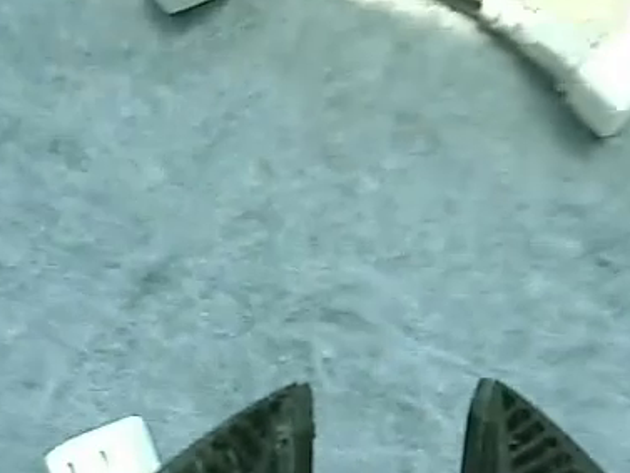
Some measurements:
camera to the small socket at pixel (x=99, y=472) distance pls
A) 654mm
B) 407mm
C) 253mm
Answer: C
camera to pixel (x=299, y=42) distance pls
A) 256mm
B) 123mm
C) 369mm
D) 177mm
Answer: A
camera to pixel (x=475, y=171) distance pls
A) 53mm
B) 115mm
C) 252mm
D) 550mm
Answer: C
camera to pixel (x=96, y=61) distance pls
A) 170mm
B) 265mm
Answer: B
camera to pixel (x=284, y=311) distance pls
A) 156mm
B) 443mm
C) 262mm
Answer: C
camera to pixel (x=107, y=455) distance pls
A) 533mm
B) 1124mm
C) 252mm
Answer: C
Estimate the distance between the camera and pixel (x=331, y=32).
A) 254mm
B) 129mm
C) 501mm
Answer: A
